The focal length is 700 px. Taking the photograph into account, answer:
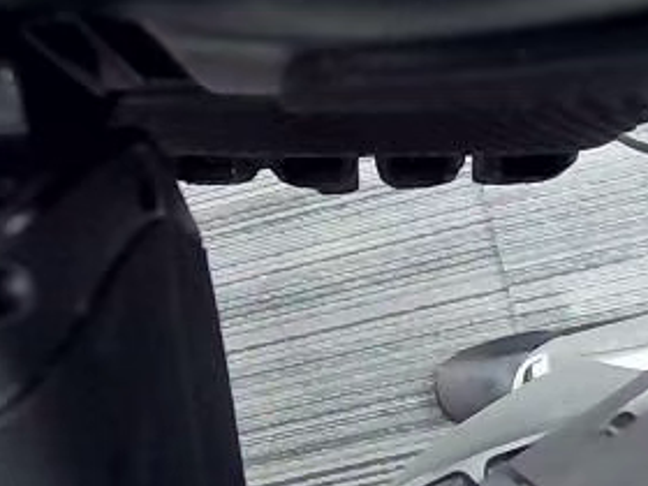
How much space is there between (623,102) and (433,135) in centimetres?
1.9

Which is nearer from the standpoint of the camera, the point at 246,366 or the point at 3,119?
the point at 3,119

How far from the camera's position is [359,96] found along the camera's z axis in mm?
63

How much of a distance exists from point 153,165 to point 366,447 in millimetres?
581

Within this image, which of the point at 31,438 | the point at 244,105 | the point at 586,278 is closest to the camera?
the point at 31,438

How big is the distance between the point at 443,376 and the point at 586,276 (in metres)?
0.15

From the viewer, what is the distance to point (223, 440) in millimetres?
64

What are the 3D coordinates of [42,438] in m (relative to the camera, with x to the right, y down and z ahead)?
(-0.018, 0.013, 0.044)

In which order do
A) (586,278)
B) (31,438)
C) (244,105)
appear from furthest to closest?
(586,278) > (244,105) > (31,438)

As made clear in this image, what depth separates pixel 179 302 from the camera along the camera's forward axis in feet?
0.20

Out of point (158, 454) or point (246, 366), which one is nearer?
point (158, 454)

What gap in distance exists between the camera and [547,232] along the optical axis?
0.63m

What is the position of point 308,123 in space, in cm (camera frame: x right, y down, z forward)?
(-0.2, -1.2, 7.6)

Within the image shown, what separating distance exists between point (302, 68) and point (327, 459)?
59.1 centimetres

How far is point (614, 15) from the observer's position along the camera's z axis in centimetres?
5.4

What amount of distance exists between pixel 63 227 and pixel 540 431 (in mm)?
94

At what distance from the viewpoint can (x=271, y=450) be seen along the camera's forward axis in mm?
622

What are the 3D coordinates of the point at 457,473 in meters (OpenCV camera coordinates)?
(0.022, 0.039, 0.114)

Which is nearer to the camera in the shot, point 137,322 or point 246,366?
point 137,322

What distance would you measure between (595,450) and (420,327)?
0.54 metres

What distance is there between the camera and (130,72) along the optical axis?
6.2 centimetres

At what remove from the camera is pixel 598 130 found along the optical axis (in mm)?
81

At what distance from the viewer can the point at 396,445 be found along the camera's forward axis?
1.980ft
